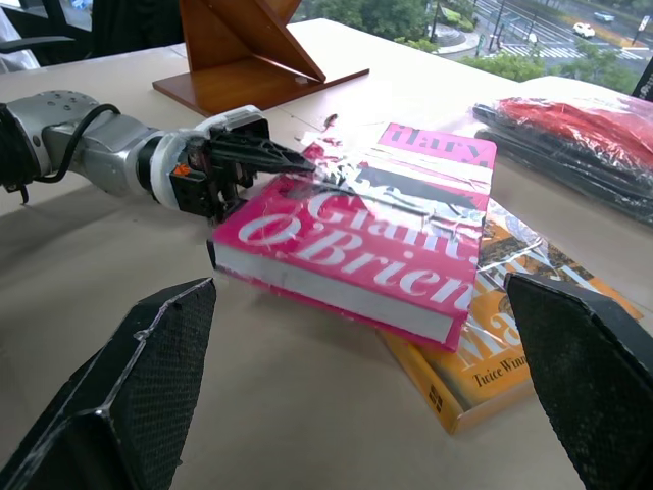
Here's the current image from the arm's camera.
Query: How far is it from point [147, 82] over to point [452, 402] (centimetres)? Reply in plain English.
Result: The straight-line distance between point [147, 82] and point [452, 402] is 61.2 cm.
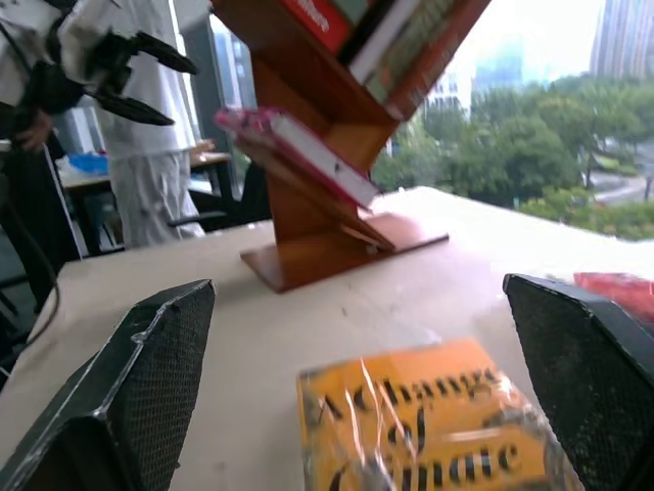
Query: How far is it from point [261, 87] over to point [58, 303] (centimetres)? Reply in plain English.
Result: The straight-line distance between point [261, 87] and point [58, 303] is 42.2 cm.
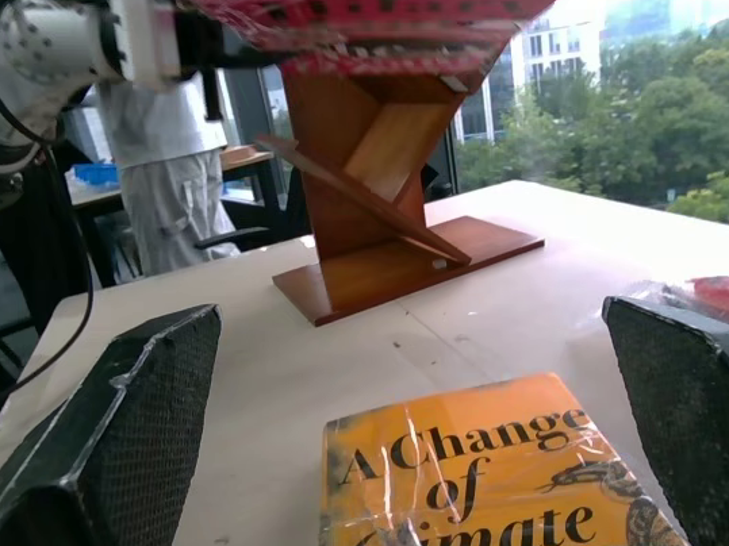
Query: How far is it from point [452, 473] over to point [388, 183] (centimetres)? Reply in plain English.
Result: The straight-line distance between point [452, 473] and point [388, 183] is 35.8 cm.
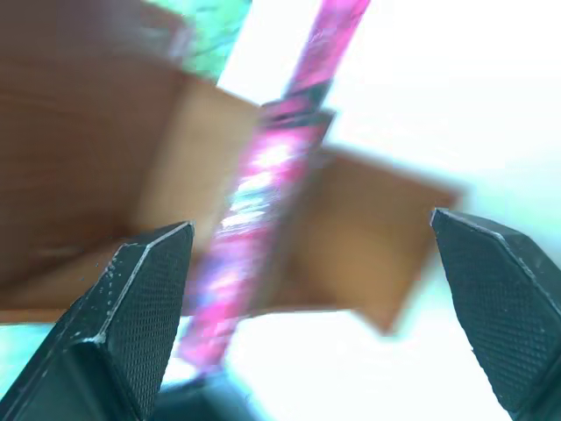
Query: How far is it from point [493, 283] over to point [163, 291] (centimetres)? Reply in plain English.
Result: The straight-line distance between point [493, 283] and point [163, 291] is 7.4 cm.
